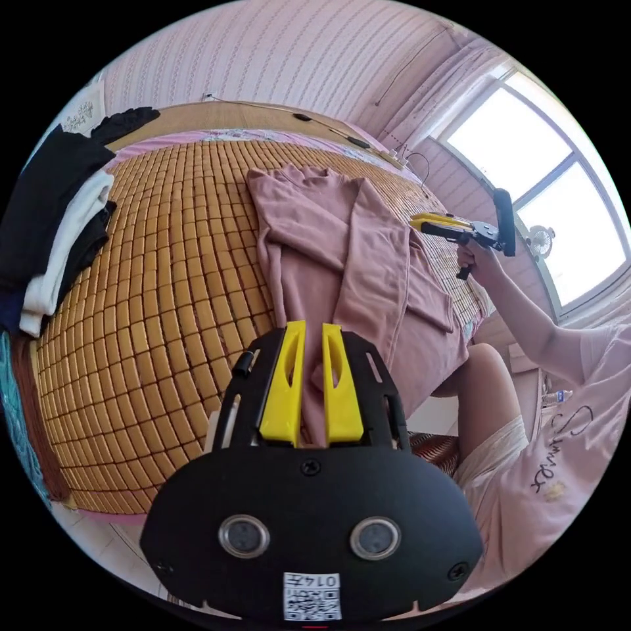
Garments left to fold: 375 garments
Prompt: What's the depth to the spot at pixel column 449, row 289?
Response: 56.2 cm

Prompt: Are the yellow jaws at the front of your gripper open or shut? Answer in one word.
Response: Open

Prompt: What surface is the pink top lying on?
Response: It is lying on a brown mat made of small tiles, spread over what looks like a bed.

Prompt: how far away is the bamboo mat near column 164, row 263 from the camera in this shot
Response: 23.8 cm

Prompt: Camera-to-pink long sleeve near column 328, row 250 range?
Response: 35.0 cm

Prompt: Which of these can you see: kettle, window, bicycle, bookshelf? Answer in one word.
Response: Window

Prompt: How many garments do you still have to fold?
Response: I still have 375 garments left to fold.

